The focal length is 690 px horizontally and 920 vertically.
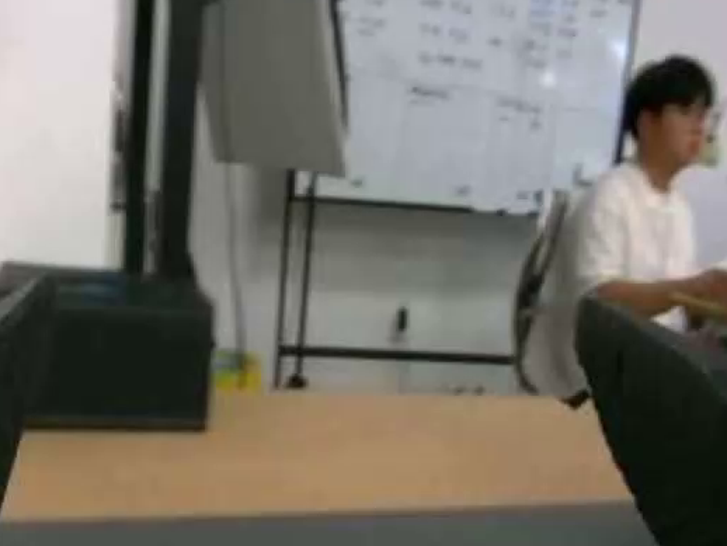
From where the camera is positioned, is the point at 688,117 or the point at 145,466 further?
the point at 688,117

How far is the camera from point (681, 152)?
2.328 metres

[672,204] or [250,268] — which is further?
[250,268]

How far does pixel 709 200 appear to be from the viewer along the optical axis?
371.3cm

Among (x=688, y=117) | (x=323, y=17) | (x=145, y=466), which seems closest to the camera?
(x=145, y=466)

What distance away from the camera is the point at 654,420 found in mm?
114

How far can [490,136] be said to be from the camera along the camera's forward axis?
10.454 feet

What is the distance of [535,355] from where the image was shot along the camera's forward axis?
2395 millimetres

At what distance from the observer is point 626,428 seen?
0.120 metres

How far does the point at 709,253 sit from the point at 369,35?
200.6 cm

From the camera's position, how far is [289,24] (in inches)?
68.93

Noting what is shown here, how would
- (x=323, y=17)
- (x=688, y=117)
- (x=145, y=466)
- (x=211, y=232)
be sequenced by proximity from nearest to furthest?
(x=145, y=466), (x=323, y=17), (x=688, y=117), (x=211, y=232)

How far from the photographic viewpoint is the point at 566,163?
336.0 centimetres

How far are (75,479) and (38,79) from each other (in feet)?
1.060

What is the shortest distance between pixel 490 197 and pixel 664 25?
105.0cm

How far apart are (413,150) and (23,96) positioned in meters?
2.477

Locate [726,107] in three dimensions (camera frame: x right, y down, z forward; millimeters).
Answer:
(1738, -597, 3628)

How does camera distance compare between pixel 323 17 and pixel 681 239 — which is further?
pixel 681 239

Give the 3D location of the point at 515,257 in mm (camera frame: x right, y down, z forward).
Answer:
(739, -53, 3546)

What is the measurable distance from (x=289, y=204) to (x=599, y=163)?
5.109ft

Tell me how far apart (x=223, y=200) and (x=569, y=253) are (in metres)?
1.419

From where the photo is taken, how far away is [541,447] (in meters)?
0.753

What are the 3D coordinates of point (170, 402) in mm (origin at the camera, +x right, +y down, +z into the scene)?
(-180, 90, 610)
